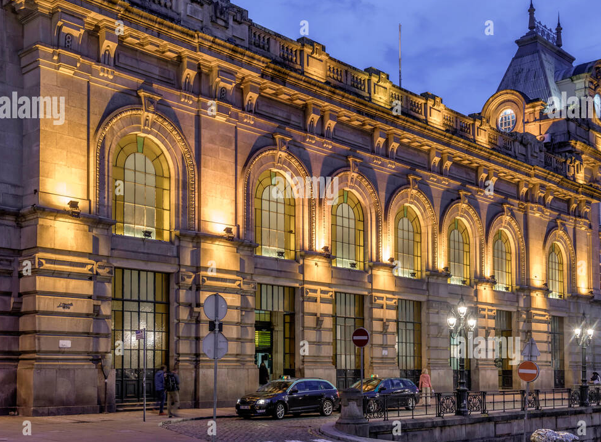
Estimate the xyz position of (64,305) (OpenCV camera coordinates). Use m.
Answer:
(-7.65, 2.75, 28.32)

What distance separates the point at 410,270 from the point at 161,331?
16.8m

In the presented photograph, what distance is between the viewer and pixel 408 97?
4601 cm

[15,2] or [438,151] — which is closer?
[15,2]

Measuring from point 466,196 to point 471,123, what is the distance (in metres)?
4.75

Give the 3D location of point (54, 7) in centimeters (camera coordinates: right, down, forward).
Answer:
(-820, -712, 2909)

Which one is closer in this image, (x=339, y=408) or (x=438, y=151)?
(x=339, y=408)

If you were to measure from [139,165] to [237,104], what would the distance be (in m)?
5.69

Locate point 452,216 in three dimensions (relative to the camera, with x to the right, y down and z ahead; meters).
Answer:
(8.46, -0.22, 48.42)

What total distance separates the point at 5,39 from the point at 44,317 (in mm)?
9396

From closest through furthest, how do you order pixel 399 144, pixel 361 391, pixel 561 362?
1. pixel 361 391
2. pixel 399 144
3. pixel 561 362

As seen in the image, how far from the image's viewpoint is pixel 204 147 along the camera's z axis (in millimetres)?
34228

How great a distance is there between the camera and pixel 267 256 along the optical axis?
121 ft

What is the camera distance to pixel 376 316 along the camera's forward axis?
1642 inches

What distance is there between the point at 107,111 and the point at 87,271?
19.2 feet

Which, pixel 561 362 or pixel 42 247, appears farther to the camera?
pixel 561 362

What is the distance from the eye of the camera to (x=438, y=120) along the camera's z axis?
4791cm

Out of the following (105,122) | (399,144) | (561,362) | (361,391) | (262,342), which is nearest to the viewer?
(361,391)

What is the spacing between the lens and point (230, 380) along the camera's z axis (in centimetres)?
3360

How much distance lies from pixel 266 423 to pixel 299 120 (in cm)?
1616

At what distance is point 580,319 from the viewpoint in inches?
2375

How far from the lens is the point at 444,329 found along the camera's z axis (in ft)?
151

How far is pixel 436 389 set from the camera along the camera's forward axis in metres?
44.3
